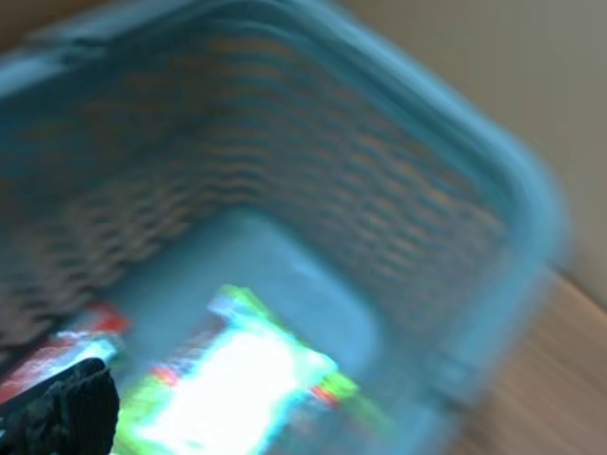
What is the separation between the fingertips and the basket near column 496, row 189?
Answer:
Approx. 26.1 centimeters
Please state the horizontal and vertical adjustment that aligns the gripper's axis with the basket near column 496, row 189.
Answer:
Right 8.3 centimeters and down 6.7 centimeters
